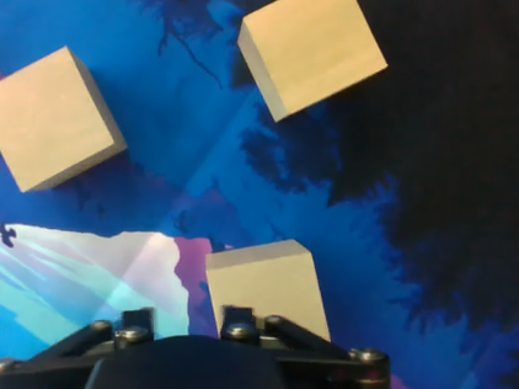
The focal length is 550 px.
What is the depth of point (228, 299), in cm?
30.0
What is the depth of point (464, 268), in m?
0.357
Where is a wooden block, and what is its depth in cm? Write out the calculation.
Location: (262, 278)
Edge pixels: (213, 305), (318, 288)
Size in pixels = √((318 − 213)² + (305 − 288)²) = 106 px
Physical size ≈ 5.7 cm
Distance = focal length × physical size / size in pixels = 550 × 5.7 / 106 = 29.6 cm
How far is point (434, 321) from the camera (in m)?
0.357
